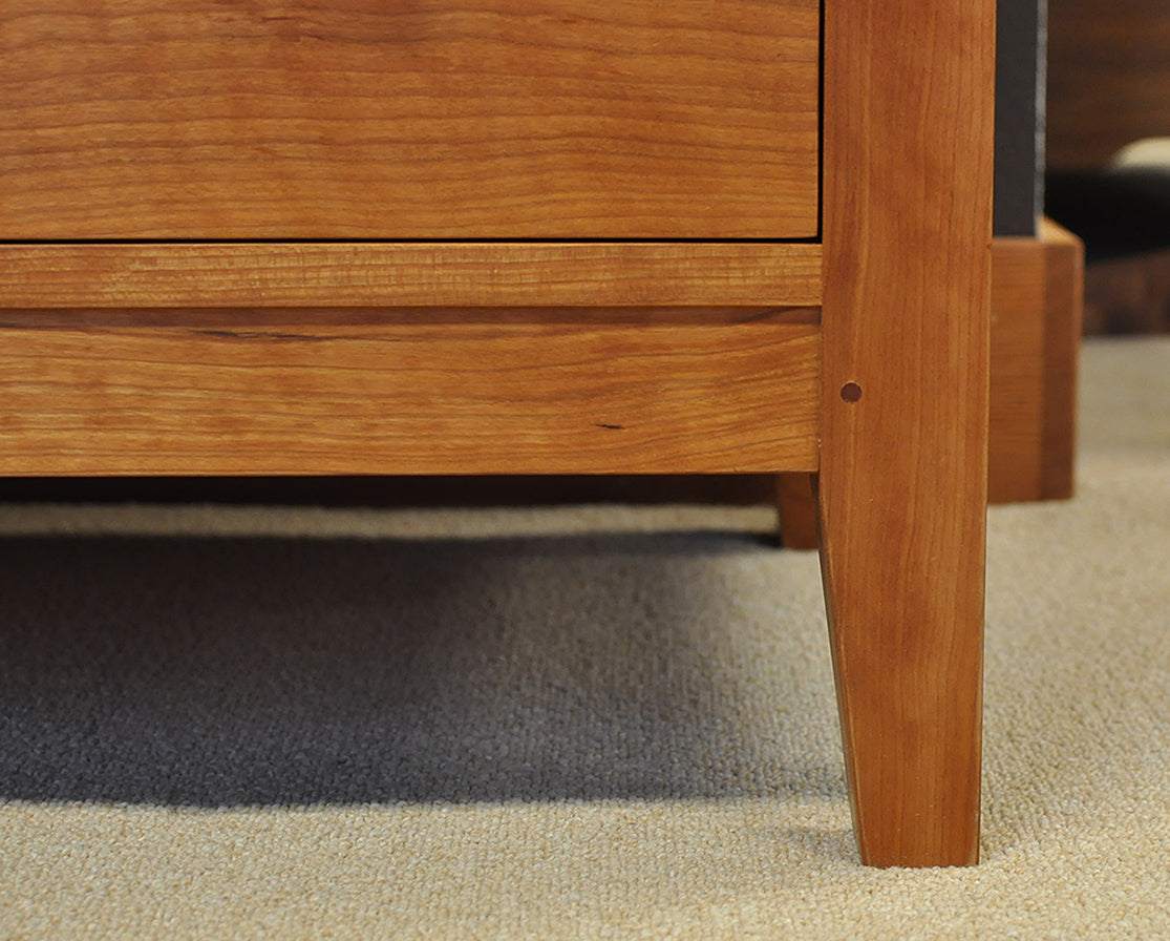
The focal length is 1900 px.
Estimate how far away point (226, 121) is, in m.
0.482
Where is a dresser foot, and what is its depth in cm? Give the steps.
Position in the image: (906, 687)
Edge pixels: (881, 515), (930, 862)
Apparent span = √((930 − 881)² + (862 − 515)²) = 350 px
Real span ≈ 9.3 cm
Distance from the camera = focal length × real span / apparent span = 1900 × 9.3 / 350 = 50.5 cm
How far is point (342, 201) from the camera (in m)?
0.486
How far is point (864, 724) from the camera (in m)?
0.505
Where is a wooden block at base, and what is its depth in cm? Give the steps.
Position in the image: (1035, 366)
Edge pixels: (1027, 499), (1044, 221)
Apparent span = √((1044 − 1027)² + (499 − 221)²) = 279 px
Real span ≈ 12.1 cm
Distance from the camera = focal length × real span / apparent span = 1900 × 12.1 / 279 = 82.4 cm
